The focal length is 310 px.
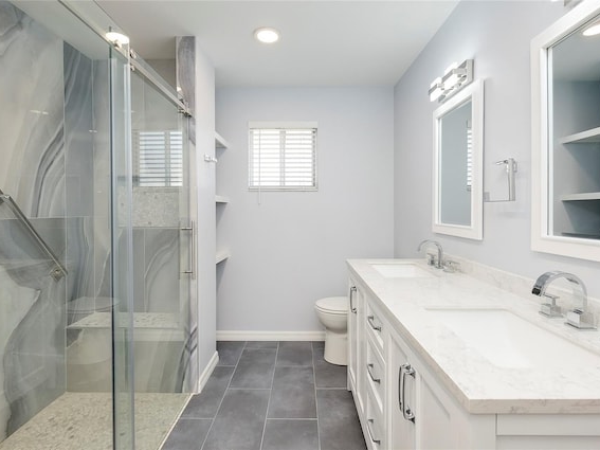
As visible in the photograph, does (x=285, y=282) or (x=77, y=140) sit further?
(x=285, y=282)

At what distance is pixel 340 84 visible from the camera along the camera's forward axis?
2.93 m

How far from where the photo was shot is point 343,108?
303cm

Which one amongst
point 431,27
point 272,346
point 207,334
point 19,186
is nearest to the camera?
point 19,186

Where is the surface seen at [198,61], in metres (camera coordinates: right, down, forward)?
(-0.72, -1.16, 2.24)

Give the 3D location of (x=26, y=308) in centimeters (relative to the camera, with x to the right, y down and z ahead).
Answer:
(-149, 46, 174)

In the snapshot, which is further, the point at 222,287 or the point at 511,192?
the point at 222,287

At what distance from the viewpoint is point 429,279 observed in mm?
1645

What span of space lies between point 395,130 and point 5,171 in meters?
2.86

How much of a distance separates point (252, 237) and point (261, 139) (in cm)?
98

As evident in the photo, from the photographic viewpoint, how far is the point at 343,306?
2535mm

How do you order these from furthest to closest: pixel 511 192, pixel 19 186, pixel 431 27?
pixel 431 27 > pixel 19 186 > pixel 511 192

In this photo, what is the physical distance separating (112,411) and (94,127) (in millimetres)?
1386

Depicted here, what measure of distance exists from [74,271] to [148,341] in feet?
1.80

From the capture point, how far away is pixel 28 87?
1722 millimetres

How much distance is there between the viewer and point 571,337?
858 mm

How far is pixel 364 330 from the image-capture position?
1.66 m

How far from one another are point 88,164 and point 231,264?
1631mm

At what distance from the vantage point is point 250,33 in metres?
2.12

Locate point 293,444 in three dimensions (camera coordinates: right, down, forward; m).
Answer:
(-0.03, 1.19, 1.69)

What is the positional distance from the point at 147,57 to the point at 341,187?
6.45 feet

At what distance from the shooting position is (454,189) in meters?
1.88
